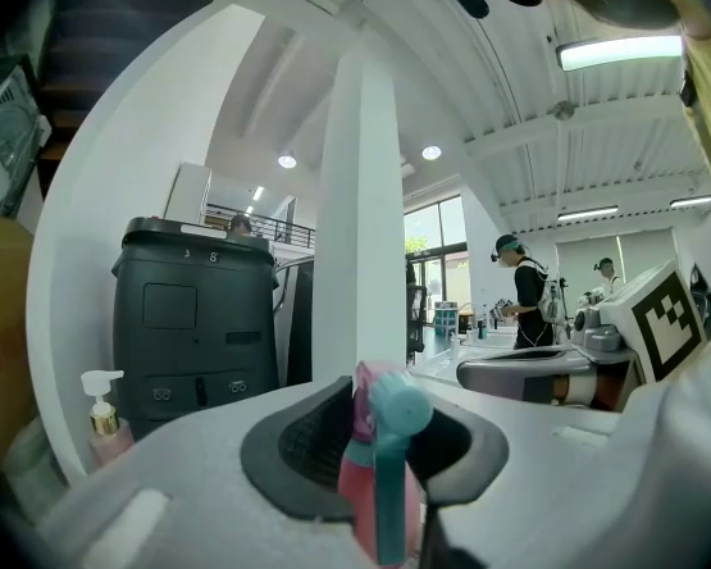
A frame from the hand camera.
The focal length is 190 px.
Could you tell me how far apart the surface at (388,205) and the surface at (482,173) really are in millimetres? Digits only.
2433
How far away does the surface at (286,132) sit from the point where this was shot in millimetres? Digits only.
3849
How much is the distance from the surface at (416,232) to the surface at (286,132) in millimetres? Digits only.
4620
Could you tell me how far apart the surface at (249,260) and the surface at (251,319) really are in millimetres? Digits only.
194
